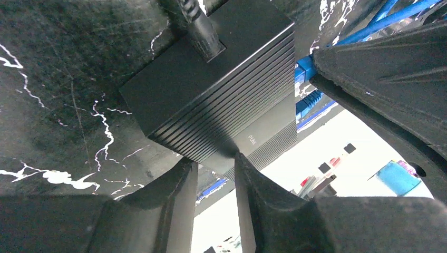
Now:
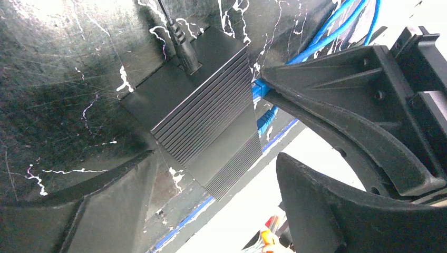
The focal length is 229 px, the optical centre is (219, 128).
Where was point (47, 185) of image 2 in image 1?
[111, 125]
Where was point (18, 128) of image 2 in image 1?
[83, 55]
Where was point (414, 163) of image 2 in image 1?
out of view
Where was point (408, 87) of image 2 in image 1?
out of view
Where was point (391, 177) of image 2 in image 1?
out of view
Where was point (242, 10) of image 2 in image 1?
out of view
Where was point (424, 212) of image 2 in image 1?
on the gripper
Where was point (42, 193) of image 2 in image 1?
[106, 132]
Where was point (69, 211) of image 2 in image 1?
on the gripper
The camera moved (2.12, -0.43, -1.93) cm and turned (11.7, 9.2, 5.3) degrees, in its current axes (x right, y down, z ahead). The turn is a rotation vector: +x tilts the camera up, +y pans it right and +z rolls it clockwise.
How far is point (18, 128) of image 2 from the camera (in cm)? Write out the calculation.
Same point in image 1: (83, 55)
Lens distortion: small
Without the rotation = (83, 55) rotated by (-11.7, -9.2, -5.3) degrees = (30, 114)
Disparity in y = 114 - 128 = -14 px
Pixels from centre = 114 - 128 = -14 px
Depth = (focal length * move down - pixels from centre * move ahead) / disparity = (229 * (-0.43) - (-14) * (-1.93)) / (-14) = (-98.47 - 27.02) / (-14) = -125.49 / (-14) = 9.0 cm
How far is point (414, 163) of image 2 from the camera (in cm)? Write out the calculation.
Same point in image 1: out of view, so can't triangulate
Depth by eye ≈ 11.4 cm
